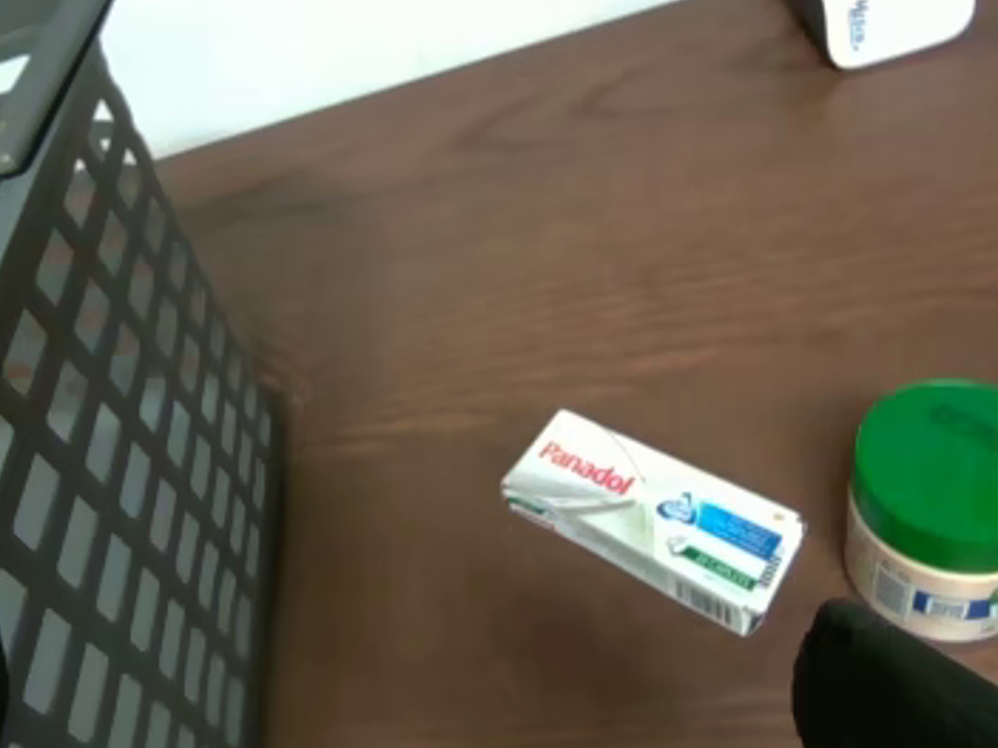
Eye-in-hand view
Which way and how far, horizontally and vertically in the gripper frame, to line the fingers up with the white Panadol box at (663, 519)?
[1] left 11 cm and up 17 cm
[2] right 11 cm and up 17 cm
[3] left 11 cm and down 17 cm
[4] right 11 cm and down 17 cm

[4] right 11 cm and down 17 cm

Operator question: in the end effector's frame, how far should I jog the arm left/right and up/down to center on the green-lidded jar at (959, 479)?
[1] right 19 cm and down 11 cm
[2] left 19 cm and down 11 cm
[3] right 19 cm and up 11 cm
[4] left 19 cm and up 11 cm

[1] right 19 cm and down 11 cm

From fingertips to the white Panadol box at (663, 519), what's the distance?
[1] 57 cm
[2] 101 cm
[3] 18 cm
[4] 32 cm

[4] 32 cm

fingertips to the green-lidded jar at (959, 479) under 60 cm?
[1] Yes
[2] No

[1] Yes

